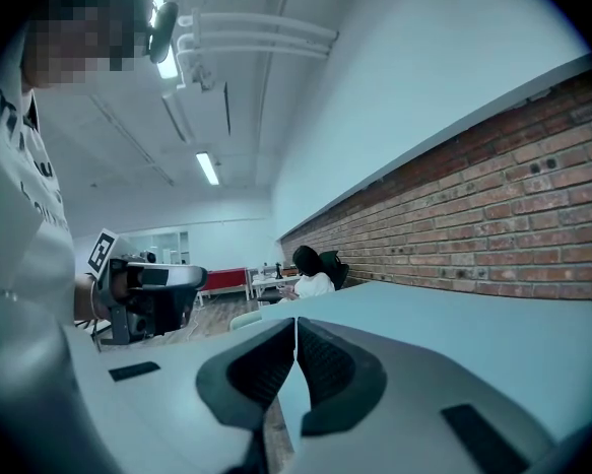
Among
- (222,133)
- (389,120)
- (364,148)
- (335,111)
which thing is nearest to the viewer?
(389,120)

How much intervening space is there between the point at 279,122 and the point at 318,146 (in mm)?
1277

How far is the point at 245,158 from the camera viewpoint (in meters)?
3.108

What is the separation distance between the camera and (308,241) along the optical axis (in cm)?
227.0

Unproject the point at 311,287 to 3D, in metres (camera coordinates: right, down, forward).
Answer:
(0.112, 0.377, 1.096)

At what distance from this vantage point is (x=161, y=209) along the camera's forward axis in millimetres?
3395

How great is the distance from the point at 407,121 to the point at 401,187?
1.184 ft

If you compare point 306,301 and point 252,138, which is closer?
point 306,301

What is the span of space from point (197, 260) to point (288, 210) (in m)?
2.809

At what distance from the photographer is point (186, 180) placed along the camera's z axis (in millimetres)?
3571

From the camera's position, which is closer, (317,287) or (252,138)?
(317,287)

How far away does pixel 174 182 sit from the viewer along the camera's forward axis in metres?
3.519

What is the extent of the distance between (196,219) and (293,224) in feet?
9.623

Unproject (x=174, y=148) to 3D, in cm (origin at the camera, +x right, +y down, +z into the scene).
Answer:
(-243.5, -178.6, 236.9)

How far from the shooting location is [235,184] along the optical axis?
13.576ft

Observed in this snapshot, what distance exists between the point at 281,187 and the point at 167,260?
479.0 cm

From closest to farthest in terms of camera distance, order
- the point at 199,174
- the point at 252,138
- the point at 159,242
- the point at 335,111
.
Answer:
the point at 335,111, the point at 252,138, the point at 199,174, the point at 159,242

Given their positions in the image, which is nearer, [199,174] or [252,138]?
[252,138]

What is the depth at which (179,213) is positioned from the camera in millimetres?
3553

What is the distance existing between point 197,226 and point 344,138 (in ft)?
13.212

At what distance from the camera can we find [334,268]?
1.127 metres

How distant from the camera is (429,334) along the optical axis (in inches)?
12.10

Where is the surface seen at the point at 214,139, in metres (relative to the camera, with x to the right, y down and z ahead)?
(-1.200, -1.449, 1.912)
